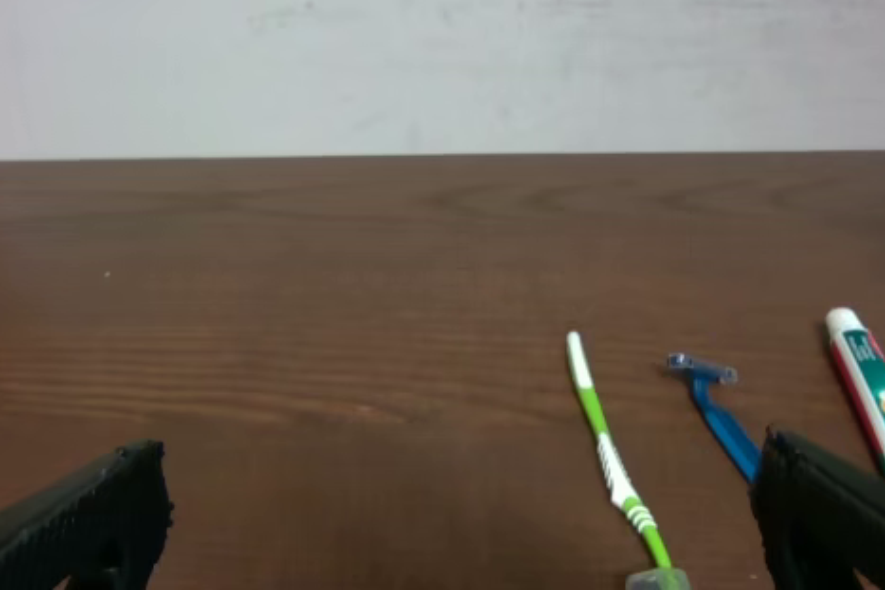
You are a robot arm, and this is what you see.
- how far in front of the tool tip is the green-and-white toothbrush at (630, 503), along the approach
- 120 mm
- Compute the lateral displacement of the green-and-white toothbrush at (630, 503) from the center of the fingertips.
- 80 mm to the right
